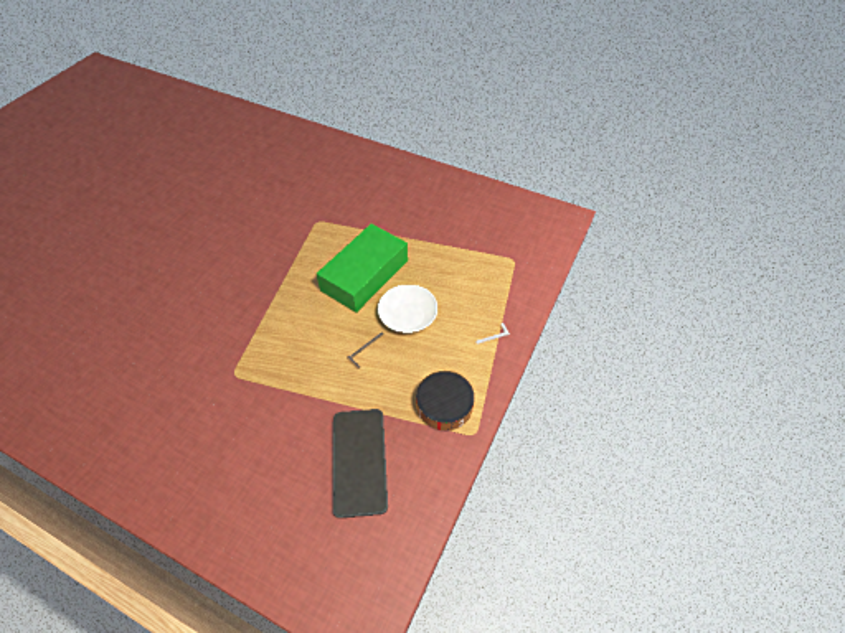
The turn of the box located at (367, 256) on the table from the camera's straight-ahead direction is 36°.
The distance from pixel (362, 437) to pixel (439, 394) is 13 centimetres.
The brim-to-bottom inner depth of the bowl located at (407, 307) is 2 centimetres.
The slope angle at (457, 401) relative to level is 0°.
